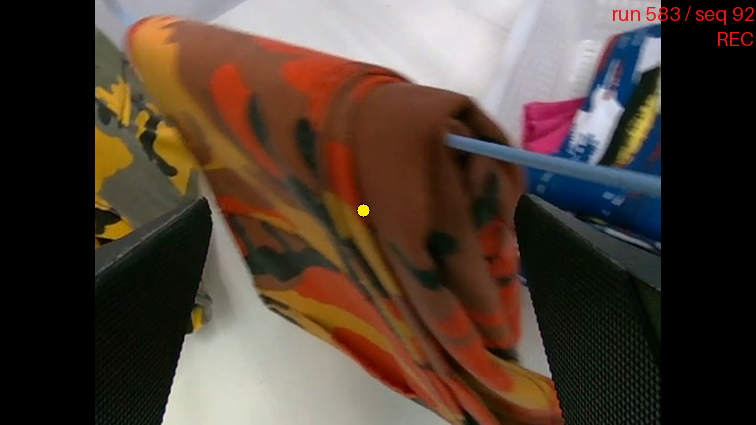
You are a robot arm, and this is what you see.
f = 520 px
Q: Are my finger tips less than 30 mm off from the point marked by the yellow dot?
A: Yep.
